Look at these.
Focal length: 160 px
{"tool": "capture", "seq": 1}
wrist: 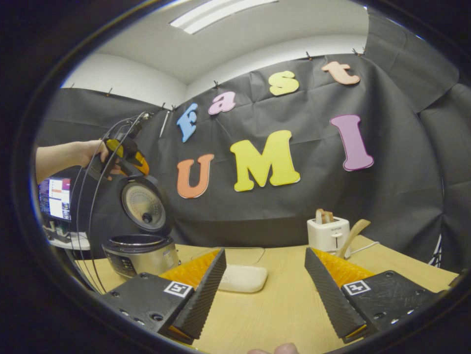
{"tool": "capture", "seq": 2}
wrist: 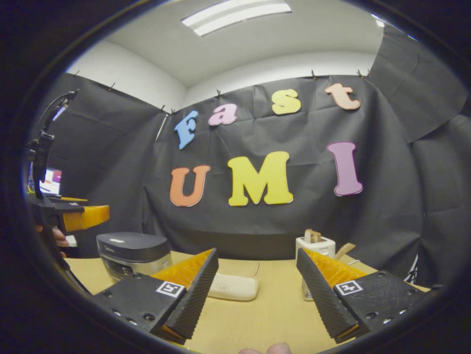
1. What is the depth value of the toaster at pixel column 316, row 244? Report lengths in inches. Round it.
around 19 inches
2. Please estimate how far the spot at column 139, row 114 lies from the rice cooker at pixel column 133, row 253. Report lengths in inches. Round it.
around 56 inches
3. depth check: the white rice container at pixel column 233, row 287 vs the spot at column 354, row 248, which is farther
the spot at column 354, row 248
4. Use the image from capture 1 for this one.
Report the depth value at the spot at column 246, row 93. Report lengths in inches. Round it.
around 40 inches
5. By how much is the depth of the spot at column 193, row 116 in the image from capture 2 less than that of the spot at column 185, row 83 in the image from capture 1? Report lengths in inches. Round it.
45 inches
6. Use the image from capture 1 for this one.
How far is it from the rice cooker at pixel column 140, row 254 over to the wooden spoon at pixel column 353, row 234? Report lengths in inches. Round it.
around 21 inches
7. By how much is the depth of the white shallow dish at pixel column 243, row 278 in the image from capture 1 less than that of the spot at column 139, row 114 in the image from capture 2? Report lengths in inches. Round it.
34 inches
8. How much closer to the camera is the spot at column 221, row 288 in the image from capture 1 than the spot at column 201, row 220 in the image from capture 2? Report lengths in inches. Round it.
23 inches
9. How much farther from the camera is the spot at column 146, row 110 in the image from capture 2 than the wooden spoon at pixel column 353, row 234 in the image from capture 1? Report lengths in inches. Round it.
40 inches
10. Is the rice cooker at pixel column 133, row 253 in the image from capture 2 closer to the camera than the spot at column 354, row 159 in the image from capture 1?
yes
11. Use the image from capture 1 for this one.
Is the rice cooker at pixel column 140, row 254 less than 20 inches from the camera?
yes
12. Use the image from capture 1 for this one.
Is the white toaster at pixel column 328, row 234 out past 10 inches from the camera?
yes
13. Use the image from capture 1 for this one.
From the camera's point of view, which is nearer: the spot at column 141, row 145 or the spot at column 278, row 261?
the spot at column 278, row 261
